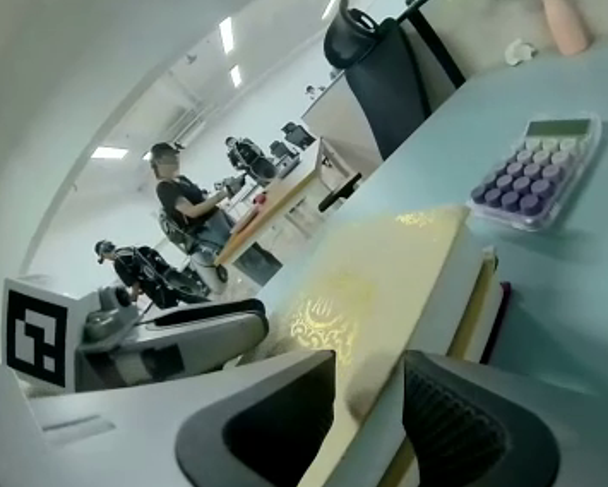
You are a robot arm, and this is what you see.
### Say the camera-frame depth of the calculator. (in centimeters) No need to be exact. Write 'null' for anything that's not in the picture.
16 centimeters.

